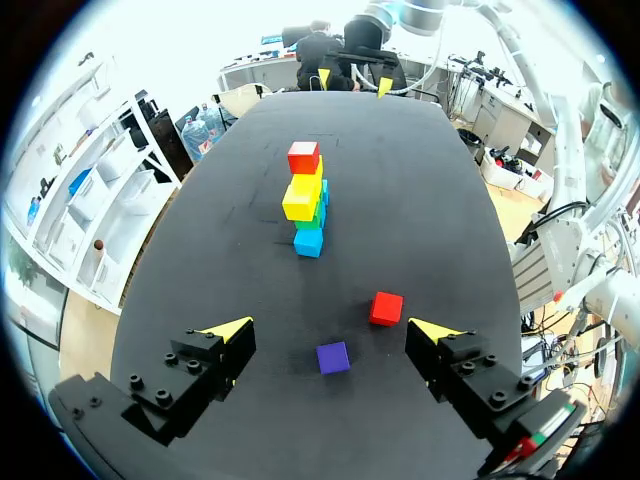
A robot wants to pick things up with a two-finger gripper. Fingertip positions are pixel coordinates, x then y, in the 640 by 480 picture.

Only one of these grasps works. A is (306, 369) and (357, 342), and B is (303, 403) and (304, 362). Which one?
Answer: A

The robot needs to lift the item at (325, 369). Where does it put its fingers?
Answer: [[310, 361], [356, 354]]

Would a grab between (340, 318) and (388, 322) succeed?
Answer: No

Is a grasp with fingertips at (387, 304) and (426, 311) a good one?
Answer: No

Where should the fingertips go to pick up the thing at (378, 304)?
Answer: [[362, 307], [404, 315]]

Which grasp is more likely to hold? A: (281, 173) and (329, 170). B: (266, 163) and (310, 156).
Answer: A

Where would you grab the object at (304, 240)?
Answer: [[277, 173], [331, 176]]

